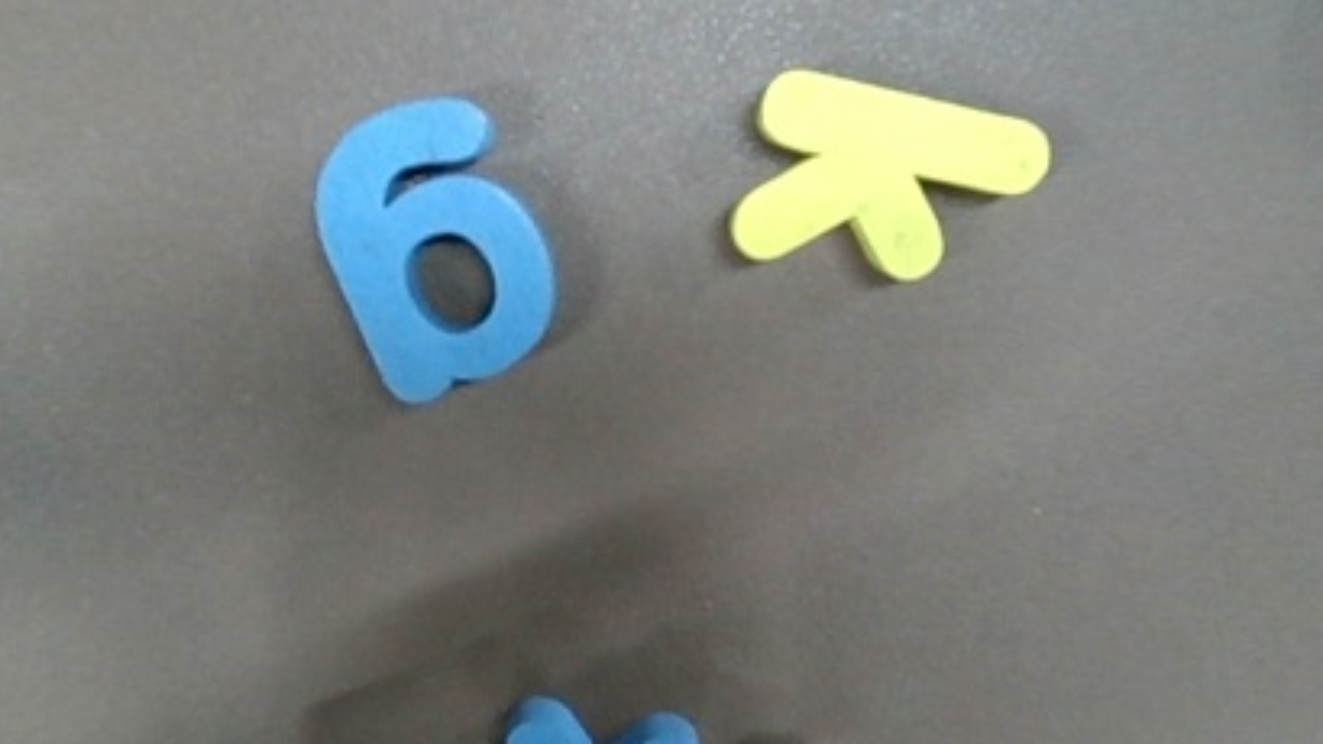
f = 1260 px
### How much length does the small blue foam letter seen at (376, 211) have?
approximately 1.3 inches

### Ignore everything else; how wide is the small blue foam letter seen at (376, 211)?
approximately 0.9 inches

